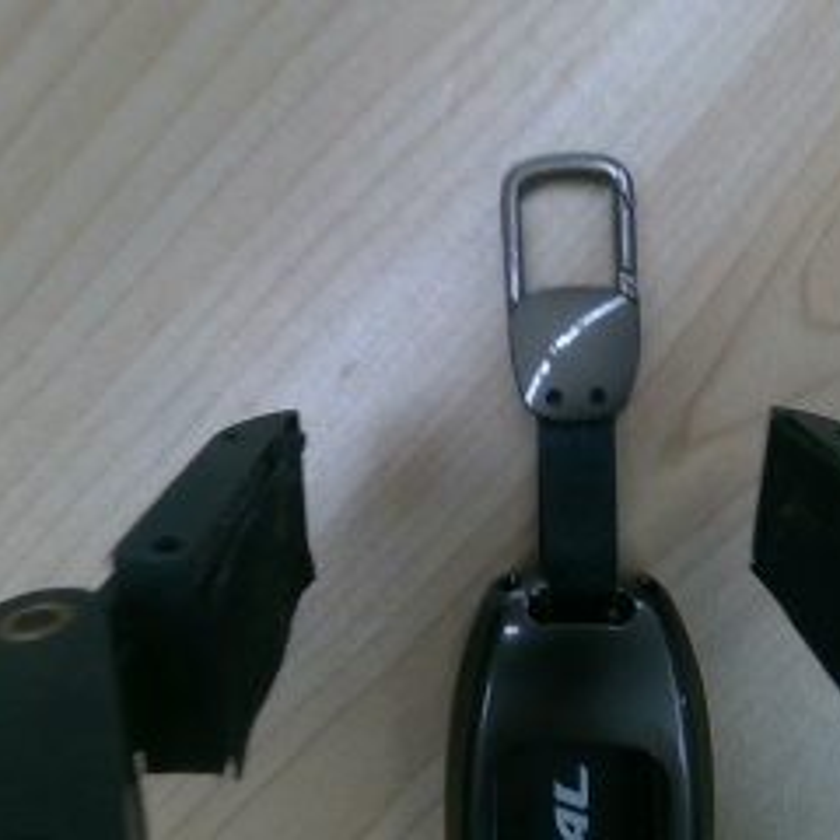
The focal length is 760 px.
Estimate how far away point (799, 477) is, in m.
0.088
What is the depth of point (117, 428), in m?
0.136
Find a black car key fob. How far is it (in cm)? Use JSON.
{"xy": [579, 726], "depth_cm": 11.1}
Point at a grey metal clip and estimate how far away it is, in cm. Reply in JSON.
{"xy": [572, 229], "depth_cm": 12.7}
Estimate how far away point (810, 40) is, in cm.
12.1
